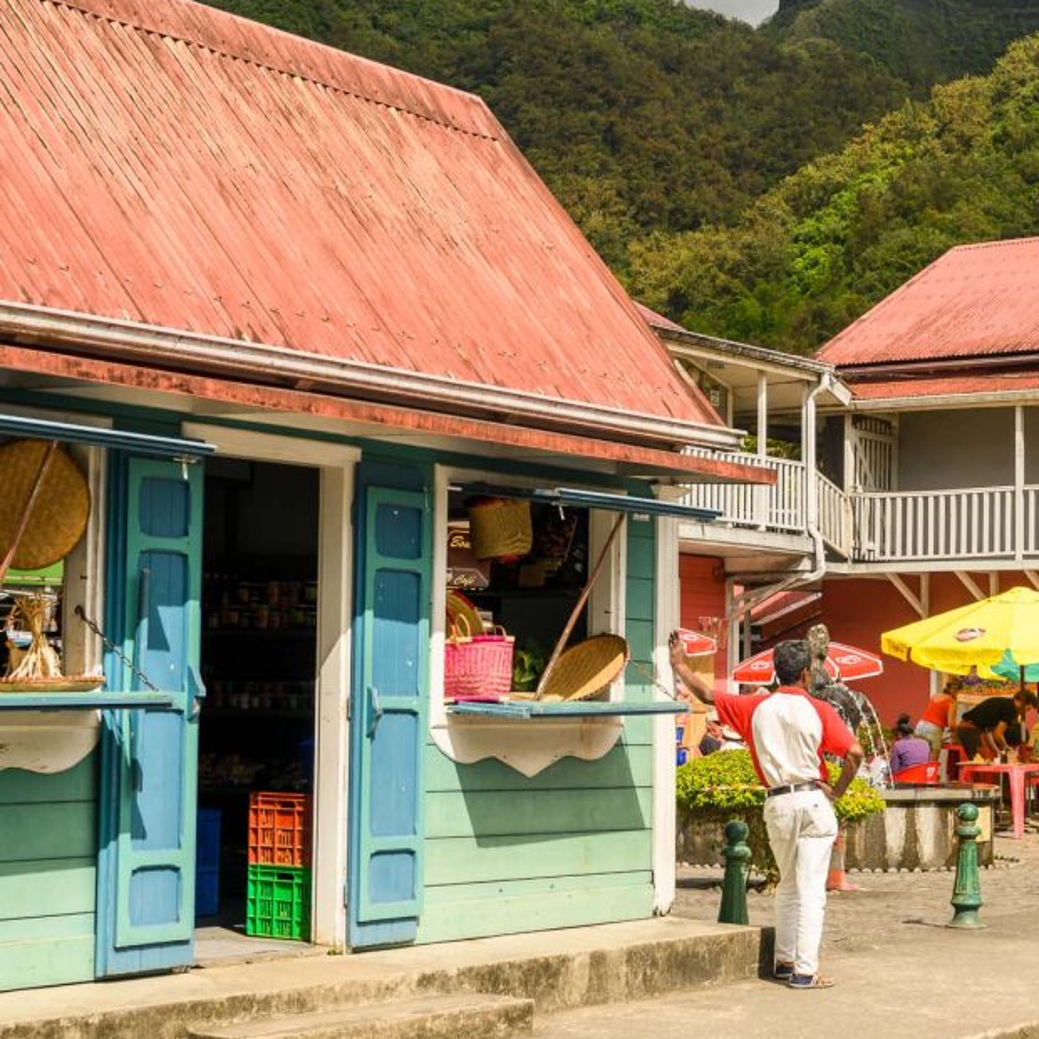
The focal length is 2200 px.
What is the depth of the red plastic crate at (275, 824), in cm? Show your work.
Endpoints: (279, 791), (279, 867)
Physical size ≈ 34.5 cm
Size in pixels = 867 - 791 = 76 px
Distance from the camera = focal length × physical size / size in pixels = 2200 × 34.5 / 76 = 998.7 cm
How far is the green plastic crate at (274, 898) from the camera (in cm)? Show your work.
Endpoints: (279, 865), (279, 940)
Physical size ≈ 34.2 cm
Size in pixels = 940 - 865 = 75 px
Distance from the camera = focal length × physical size / size in pixels = 2200 × 34.2 / 75 = 1003.2 cm
